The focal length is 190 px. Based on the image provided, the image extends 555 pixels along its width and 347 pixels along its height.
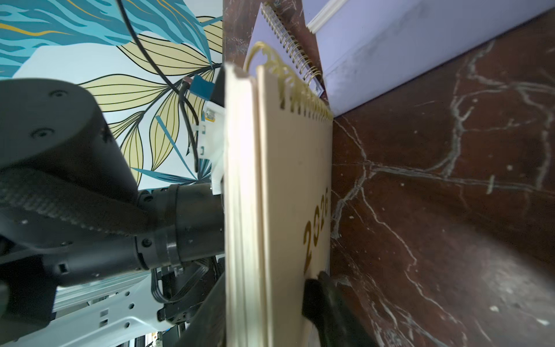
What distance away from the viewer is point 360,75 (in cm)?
14.9

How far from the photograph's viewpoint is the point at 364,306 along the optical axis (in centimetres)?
17.2

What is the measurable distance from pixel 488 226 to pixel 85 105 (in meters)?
0.206

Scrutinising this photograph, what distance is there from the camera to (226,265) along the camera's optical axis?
0.060 metres

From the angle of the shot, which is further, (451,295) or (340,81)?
(340,81)

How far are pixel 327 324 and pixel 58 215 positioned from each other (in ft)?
0.379

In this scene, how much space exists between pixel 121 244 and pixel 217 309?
0.093 meters

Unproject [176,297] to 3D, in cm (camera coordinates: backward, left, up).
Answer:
(-26.0, 12.8, -15.7)

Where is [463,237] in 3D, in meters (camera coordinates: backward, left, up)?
(-0.109, -0.107, -0.035)

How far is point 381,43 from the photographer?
13.5 cm

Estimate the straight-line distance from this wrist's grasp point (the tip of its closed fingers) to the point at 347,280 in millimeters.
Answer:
123

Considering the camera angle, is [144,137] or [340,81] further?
[144,137]

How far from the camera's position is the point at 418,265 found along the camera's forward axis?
0.131 metres

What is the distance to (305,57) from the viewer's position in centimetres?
19.8

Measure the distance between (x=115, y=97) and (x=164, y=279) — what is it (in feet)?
1.213

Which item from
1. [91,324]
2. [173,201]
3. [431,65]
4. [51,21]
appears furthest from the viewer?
[51,21]

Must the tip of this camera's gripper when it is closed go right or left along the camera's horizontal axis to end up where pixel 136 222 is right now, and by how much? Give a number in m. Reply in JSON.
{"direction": "left", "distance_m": 0.085}

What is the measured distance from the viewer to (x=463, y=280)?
0.111 m

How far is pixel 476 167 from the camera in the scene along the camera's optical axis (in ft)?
0.335

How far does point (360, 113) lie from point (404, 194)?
6.6 cm

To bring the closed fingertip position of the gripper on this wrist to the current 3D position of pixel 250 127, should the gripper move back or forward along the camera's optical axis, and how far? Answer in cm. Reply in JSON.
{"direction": "back", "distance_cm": 4.2}

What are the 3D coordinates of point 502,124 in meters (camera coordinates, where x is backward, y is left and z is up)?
(-0.093, -0.110, 0.020)

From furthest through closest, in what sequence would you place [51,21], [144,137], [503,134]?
[144,137] > [51,21] > [503,134]

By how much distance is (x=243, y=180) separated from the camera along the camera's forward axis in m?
0.055

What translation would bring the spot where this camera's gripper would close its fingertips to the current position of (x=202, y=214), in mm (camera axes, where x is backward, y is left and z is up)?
(-47, 52, 21)

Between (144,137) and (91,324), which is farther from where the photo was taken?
(144,137)

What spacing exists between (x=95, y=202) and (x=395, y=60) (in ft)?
0.616
